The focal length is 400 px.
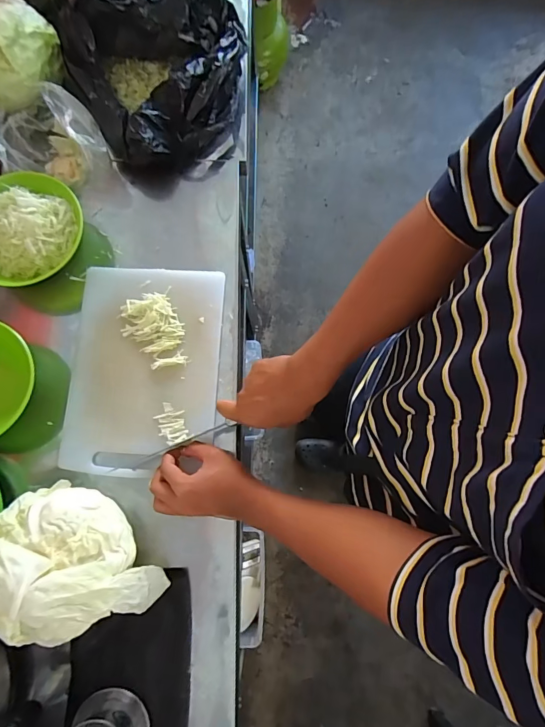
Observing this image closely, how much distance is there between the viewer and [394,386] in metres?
0.39

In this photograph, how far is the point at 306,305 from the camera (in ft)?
4.67

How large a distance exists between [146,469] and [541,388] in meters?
0.48

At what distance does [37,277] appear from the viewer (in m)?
0.60

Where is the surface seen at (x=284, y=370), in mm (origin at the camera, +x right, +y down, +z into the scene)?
(15, 9, 453)

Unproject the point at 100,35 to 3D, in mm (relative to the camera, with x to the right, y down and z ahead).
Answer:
(-251, -479, 631)

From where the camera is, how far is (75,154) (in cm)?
65.6

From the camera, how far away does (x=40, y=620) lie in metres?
0.42

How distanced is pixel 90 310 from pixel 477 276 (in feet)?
1.71

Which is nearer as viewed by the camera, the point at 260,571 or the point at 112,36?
the point at 112,36

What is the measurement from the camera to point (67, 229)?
0.59 m

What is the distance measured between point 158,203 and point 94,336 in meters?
0.25

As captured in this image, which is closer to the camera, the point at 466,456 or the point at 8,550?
the point at 466,456

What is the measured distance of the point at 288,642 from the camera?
3.773ft

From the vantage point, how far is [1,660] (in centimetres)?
50.3

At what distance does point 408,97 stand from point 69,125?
1.48m

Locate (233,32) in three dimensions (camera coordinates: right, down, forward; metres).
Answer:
(-0.059, -0.511, 0.658)

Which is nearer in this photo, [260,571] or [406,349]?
[406,349]

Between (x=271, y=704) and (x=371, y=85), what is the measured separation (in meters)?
2.18

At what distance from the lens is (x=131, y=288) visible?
0.61m

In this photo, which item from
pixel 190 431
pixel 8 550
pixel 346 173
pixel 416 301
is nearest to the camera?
pixel 416 301

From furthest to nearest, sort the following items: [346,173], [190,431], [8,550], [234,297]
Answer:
[346,173] > [234,297] > [190,431] > [8,550]

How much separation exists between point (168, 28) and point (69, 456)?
0.64 metres
